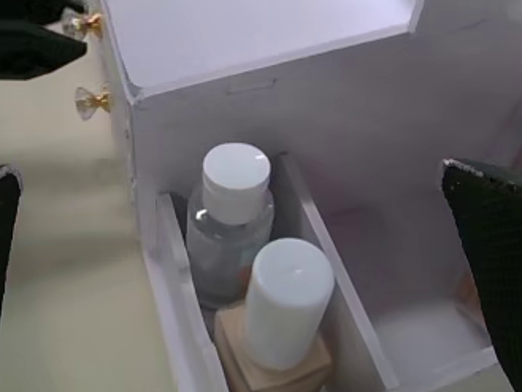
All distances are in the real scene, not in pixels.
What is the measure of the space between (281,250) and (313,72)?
0.260 feet

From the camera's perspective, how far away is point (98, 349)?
0.938ft

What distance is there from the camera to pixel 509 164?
0.299m

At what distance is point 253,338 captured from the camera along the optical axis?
209mm

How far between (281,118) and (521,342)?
172mm

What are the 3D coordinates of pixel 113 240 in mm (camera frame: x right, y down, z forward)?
(-76, 23, 318)

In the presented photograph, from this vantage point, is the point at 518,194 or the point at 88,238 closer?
the point at 518,194

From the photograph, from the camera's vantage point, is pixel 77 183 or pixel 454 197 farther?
pixel 77 183

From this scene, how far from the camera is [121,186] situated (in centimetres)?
33.7

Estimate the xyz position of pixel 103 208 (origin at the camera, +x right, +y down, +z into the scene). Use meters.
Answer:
(-0.084, 0.007, 0.328)

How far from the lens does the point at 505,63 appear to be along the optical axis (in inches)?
10.84

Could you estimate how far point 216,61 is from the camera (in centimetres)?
23.0

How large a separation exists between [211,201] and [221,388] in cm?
6.4

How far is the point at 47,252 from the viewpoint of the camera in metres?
0.309

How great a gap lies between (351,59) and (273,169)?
0.199 ft

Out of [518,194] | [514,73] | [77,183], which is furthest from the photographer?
[77,183]

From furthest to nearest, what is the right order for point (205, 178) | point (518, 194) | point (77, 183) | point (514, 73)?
point (77, 183) → point (514, 73) → point (205, 178) → point (518, 194)

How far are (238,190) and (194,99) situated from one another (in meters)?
0.043

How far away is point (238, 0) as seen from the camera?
252mm

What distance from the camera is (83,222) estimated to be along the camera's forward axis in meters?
0.321

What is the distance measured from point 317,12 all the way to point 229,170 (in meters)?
0.084

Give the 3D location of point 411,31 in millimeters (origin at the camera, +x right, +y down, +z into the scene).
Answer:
(57, -63, 240)

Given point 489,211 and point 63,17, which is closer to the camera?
point 489,211
